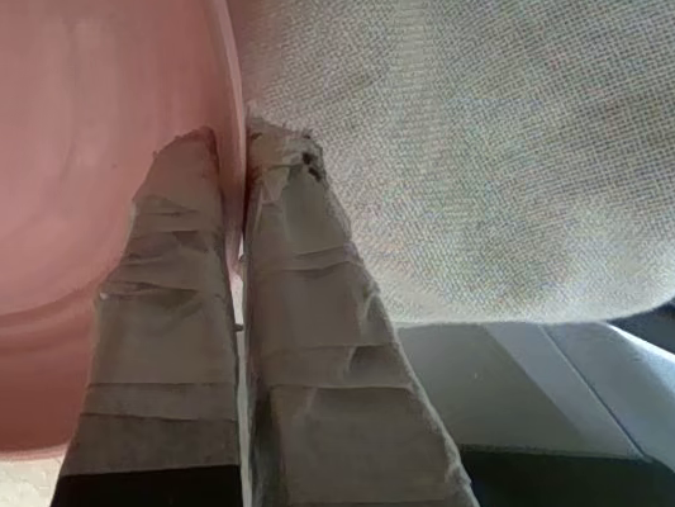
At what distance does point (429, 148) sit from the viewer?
14.4 cm

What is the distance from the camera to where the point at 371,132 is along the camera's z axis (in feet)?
0.482

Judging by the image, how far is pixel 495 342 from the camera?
465mm

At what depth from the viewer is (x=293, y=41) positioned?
136mm

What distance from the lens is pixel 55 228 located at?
174 mm

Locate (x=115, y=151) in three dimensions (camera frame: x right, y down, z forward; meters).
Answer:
(-0.043, -0.020, 0.153)

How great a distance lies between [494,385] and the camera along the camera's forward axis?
1.550ft

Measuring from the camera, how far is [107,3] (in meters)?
0.132

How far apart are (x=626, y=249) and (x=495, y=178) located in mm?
26

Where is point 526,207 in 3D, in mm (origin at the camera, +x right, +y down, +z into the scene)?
(31, -8, 149)

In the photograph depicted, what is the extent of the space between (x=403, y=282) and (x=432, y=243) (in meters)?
0.011

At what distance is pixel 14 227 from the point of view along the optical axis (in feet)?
0.583

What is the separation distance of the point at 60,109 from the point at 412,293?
0.077 metres

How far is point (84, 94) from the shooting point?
0.148 metres

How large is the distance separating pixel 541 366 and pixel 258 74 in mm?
346

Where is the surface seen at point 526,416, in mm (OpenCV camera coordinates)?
(97, 87, 478)
